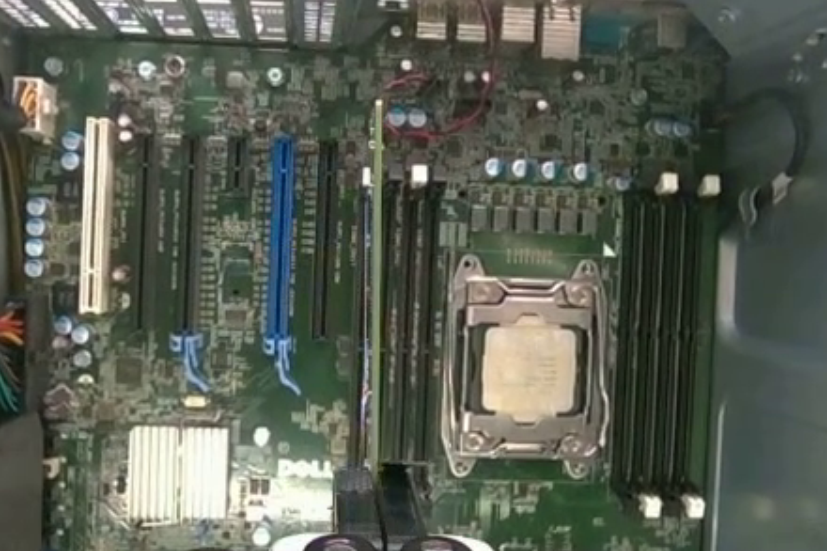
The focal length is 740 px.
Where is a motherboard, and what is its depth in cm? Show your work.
Position in the image: (393, 249)
Endpoints: (54, 311), (711, 302)
Size in the image = √((711 - 54)² + (311 - 302)²) = 657 px
True size ≈ 30.6 cm
Depth = focal length × true size / size in the image = 740 × 30.6 / 657 = 34.5 cm
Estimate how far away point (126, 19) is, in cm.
30.9
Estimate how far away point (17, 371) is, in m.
0.313
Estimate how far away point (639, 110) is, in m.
0.349
